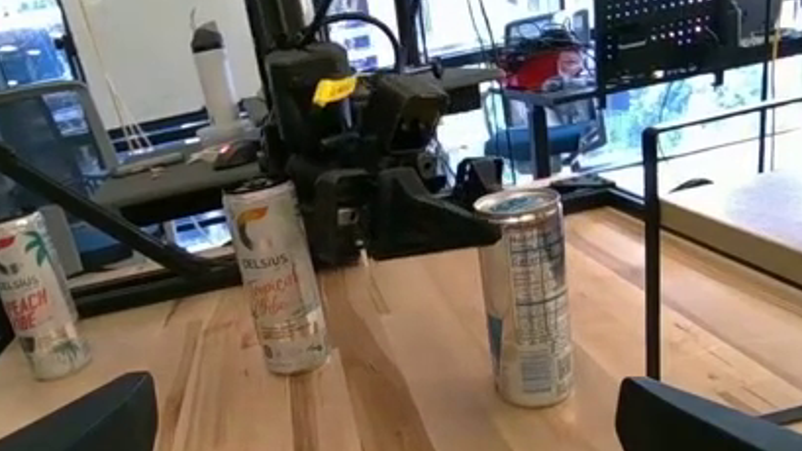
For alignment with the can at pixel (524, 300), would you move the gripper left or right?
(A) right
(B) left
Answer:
(A) right
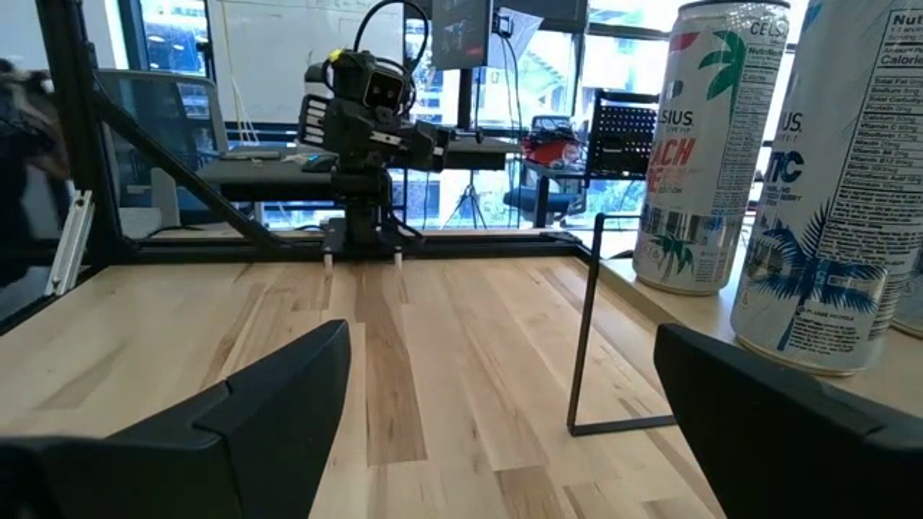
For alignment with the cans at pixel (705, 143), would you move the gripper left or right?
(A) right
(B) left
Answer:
(A) right
